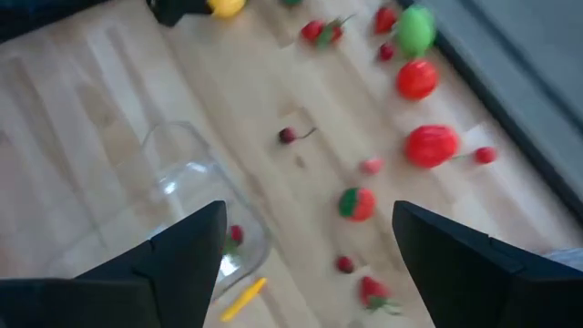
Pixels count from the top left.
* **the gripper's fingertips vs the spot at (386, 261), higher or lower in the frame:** higher
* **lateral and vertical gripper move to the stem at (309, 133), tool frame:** 16 mm right / 51 mm down
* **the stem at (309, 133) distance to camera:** 412 mm
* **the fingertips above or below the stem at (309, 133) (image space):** below
